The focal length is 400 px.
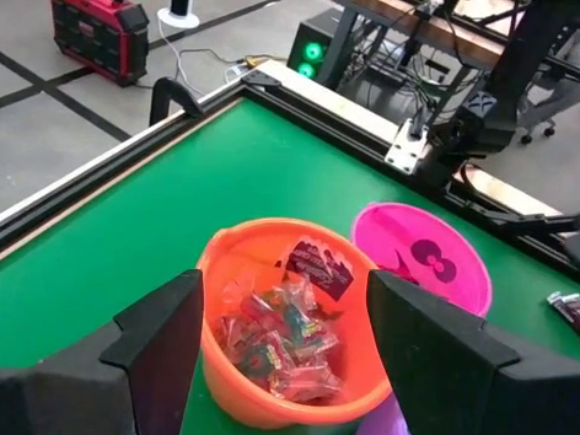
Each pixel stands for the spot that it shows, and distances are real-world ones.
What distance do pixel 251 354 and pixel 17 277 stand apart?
255 mm

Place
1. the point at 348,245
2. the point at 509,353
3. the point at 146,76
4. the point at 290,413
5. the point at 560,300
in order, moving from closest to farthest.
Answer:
1. the point at 509,353
2. the point at 290,413
3. the point at 348,245
4. the point at 560,300
5. the point at 146,76

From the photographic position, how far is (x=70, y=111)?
1868 millimetres

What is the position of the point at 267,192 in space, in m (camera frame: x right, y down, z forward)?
(-0.035, -0.036, 0.577)

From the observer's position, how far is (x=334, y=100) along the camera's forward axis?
815mm

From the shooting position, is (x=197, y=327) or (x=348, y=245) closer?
(x=197, y=327)

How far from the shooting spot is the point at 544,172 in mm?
2925

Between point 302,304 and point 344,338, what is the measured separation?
4.9 centimetres

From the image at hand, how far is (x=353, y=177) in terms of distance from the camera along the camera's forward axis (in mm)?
664

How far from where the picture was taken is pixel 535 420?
5.5cm

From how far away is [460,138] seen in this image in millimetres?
609

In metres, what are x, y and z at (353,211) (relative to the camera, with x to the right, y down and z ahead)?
(0.092, -0.008, 0.605)

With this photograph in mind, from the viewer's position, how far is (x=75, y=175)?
1.556ft

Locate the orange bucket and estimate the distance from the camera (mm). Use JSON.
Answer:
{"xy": [289, 322], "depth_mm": 344}

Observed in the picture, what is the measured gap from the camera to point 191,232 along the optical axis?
19.05 inches

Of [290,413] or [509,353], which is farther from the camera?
[290,413]

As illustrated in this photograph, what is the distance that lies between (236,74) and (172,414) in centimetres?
272.1
